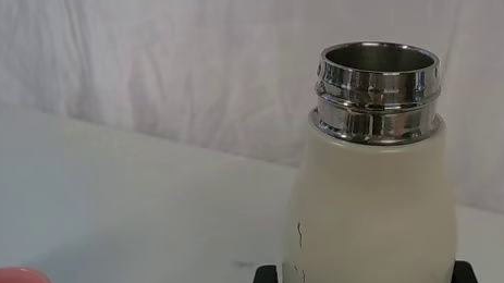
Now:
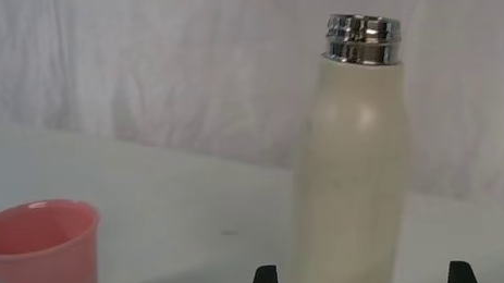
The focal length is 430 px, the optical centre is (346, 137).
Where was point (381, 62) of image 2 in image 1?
[406, 138]
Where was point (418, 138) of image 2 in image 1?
[471, 136]
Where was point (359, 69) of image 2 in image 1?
[370, 152]
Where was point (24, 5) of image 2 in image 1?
out of view
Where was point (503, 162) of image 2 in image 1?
out of view
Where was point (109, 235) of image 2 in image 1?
[103, 267]
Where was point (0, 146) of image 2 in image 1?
[13, 141]
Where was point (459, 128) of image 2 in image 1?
out of view
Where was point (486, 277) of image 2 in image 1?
out of view
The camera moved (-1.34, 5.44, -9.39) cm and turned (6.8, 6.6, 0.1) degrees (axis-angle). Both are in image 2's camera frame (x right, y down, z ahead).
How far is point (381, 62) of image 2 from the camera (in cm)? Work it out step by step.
In image 1: (406, 138)
Lens distortion: small
Corrected for the turn = (406, 138) rotated by (-6.8, -6.6, -0.1) degrees = (356, 189)
Parallax in y = 189 − 62 = 127 px
Pixels from centre = 189 − 137 = 52 px
Depth = (focal length × move down − pixels from centre × move ahead) / parallax = (430 × 5.44 − 52 × (-9.39)) / 127 = (2339.2 − (-488.28)) / 127 = 2827.48 / 127 = 22.3 cm
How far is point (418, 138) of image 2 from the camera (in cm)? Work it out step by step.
In image 1: (471, 136)
Lens distortion: small
Corrected for the turn = (471, 136) rotated by (-6.8, -6.6, -0.1) degrees = (419, 186)
Parallax in y = 186 − 138 = 48 px
Pixels from centre = 186 − 137 = 49 px
Depth = (focal length × move down − pixels from centre × move ahead) / parallax = (430 × 5.44 − 49 × (-9.39)) / 48 = (2339.2 − (-460.11)) / 48 = 2799.31 / 48 = 58.3 cm
